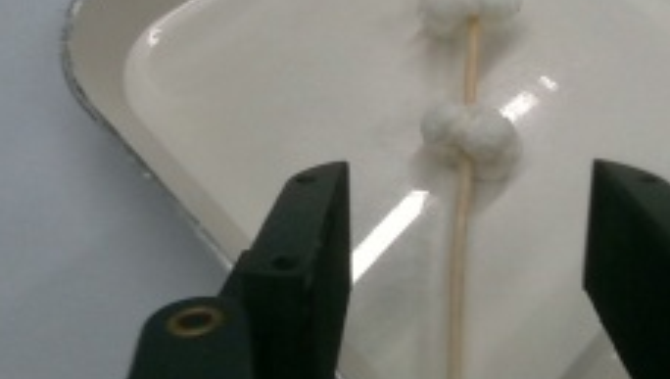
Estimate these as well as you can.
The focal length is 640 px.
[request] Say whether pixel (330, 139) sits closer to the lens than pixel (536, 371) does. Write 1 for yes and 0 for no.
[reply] 0
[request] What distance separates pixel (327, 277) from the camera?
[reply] 8.3 cm.
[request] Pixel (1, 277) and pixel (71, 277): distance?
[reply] 1.4 cm.
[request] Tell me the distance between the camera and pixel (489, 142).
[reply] 14.7 cm.
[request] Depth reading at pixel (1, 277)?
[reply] 14.4 cm.
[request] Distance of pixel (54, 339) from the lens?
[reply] 13.8 cm.
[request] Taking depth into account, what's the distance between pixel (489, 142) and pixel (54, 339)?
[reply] 10.3 cm.
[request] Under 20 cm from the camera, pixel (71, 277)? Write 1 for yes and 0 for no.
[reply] 1
